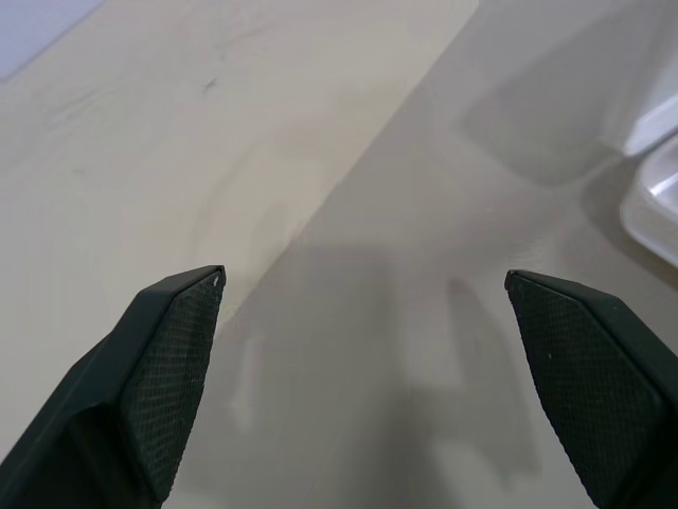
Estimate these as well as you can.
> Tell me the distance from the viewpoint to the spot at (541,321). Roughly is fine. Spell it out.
Eighty-seven millimetres
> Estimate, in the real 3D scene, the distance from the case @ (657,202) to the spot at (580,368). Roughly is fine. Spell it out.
Eighty-four millimetres
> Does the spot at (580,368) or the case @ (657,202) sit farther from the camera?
The case @ (657,202)
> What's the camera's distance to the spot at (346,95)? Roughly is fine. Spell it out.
Two hundred twenty-three millimetres
